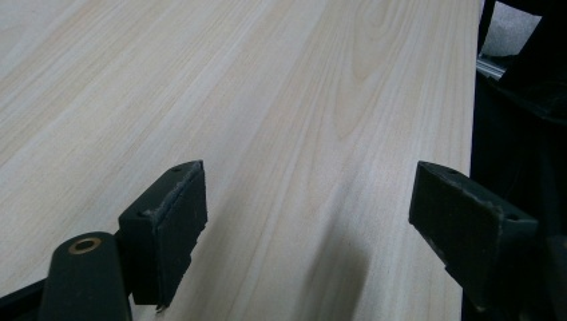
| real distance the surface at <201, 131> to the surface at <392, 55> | 127 mm |
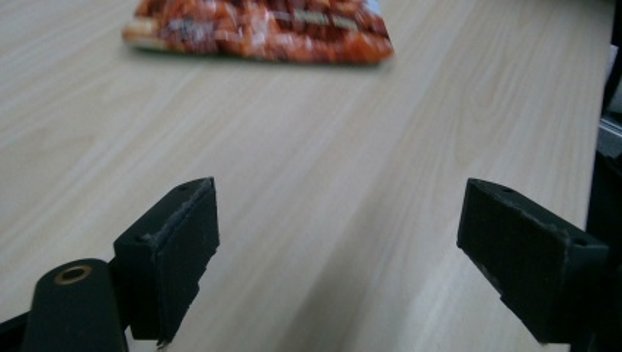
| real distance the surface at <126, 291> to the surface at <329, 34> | 181 mm |
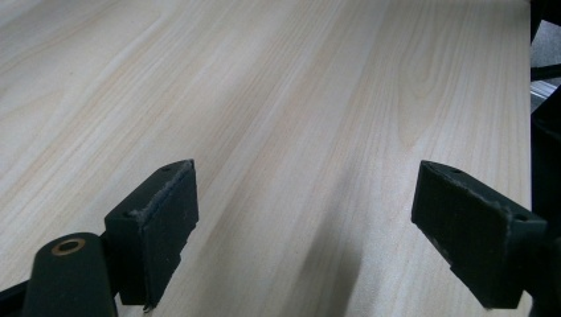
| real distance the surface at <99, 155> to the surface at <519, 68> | 260 mm |
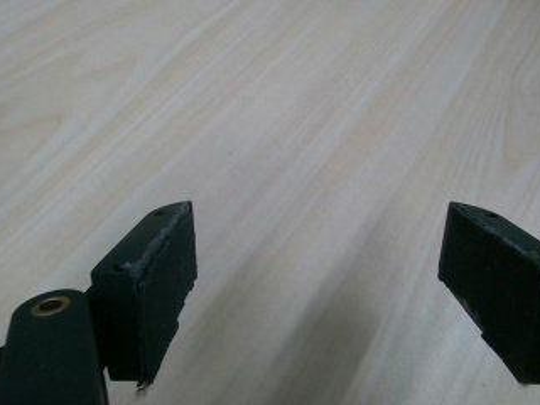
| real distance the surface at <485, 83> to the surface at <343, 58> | 73 mm |
